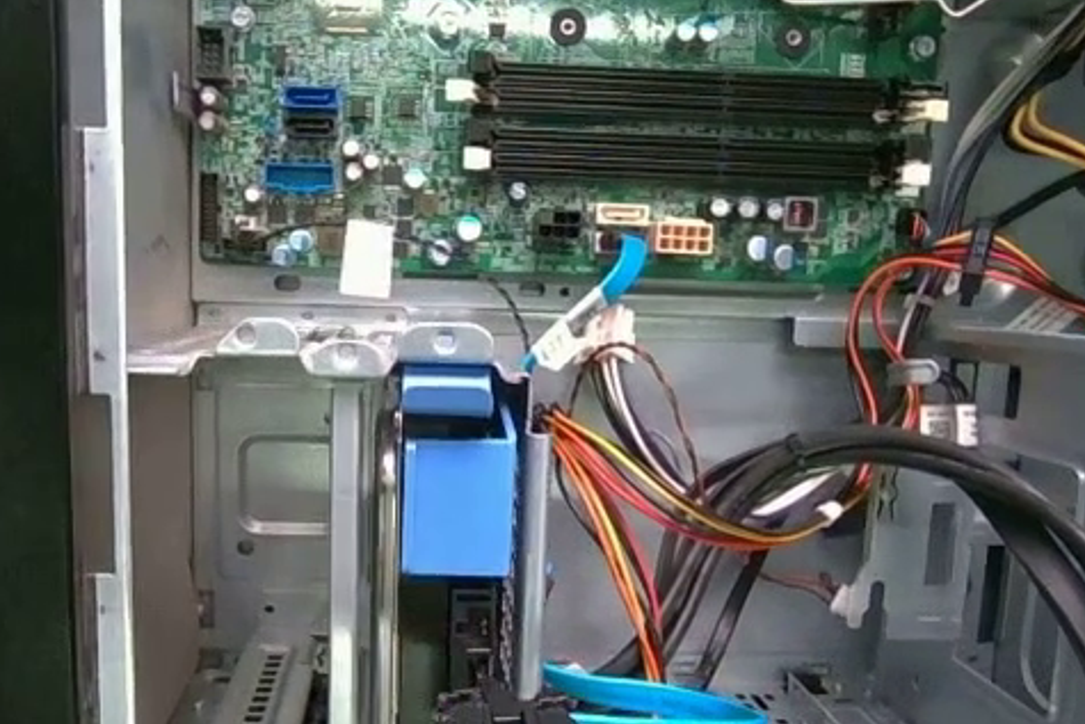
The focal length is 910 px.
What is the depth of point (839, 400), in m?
0.325
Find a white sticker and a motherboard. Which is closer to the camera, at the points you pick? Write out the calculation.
White sticker: pixel (364, 275), depth: about 24.9 cm
Motherboard: pixel (521, 58), depth: about 29.3 cm
Comparison: 24.9 < 29.3
Answer: white sticker
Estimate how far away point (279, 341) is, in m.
0.163
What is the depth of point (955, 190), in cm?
29.6
